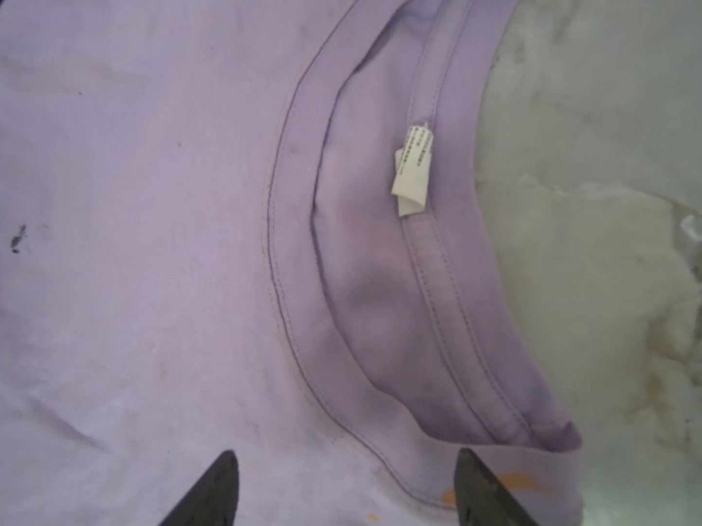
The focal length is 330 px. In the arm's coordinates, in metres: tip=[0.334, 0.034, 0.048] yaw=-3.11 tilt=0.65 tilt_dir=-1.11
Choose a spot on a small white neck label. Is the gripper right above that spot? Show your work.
Small white neck label: pixel (412, 174)
Going straight down, the gripper lands at: (367, 433)
Error right in the image: about 0.020 m
Error up in the image: about 0.091 m
Image right, in the arm's axes = (cos(yaw), sin(yaw)) = (cos(-3.11), sin(-3.11)) = (-1.000, -0.032)
Image up, in the arm's axes = (-sin(yaw), cos(yaw)) = (0.032, -1.000)
Move = error right * image right + error up * image up = 0.020 * (-1.000, -0.032) + 0.091 * (0.032, -1.000) = (-0.017, -0.092) m
Goal = tip + move = (0.334, 0.034) + (-0.017, -0.092) = (0.317, -0.058) m
Distance to move = sqrt((-0.017)^2 + (-0.092)^2) = 0.094 m
Lined up (within 0.02 m)? 0.094 >= 0.02, so no
